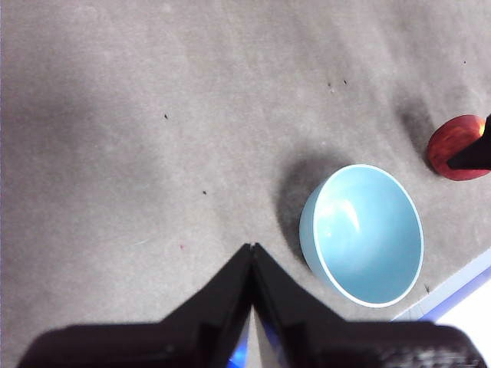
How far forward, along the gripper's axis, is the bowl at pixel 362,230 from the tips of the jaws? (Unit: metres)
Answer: 0.209
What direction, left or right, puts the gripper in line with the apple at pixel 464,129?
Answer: right
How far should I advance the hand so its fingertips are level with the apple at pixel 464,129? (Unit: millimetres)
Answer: 272
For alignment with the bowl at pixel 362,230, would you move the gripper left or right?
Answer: right
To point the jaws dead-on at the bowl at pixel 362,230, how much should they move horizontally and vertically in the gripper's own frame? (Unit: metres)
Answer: 0.111 right and 0.096 down
